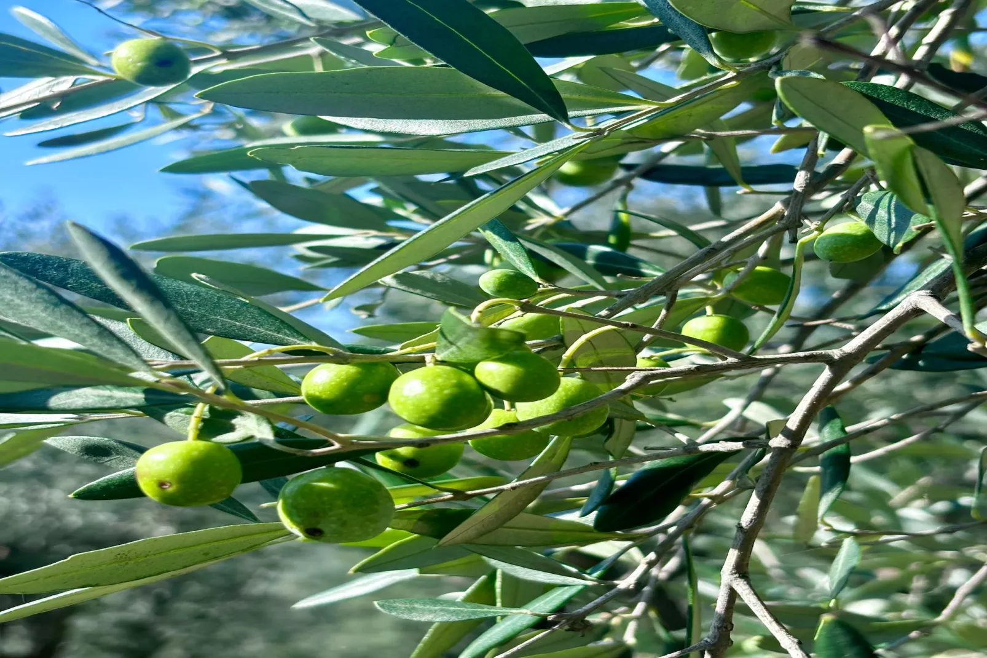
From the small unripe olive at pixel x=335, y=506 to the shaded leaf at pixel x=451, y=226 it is 0.046 m.
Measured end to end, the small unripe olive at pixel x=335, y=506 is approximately 0.017 m.
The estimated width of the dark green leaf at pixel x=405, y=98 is 0.011 m.
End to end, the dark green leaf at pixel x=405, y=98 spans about 0.077 m.
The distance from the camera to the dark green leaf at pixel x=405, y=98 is 0.215 m.
